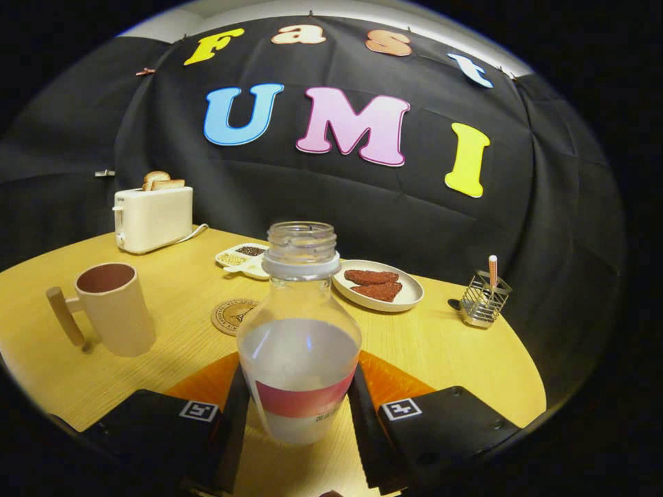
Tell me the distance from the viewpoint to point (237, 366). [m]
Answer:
The camera is 0.10m from point (237, 366).
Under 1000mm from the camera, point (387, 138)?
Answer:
Yes.
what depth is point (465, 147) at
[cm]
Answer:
Maybe 60cm.
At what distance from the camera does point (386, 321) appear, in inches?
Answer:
About 14in.
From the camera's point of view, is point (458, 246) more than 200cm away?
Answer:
No.
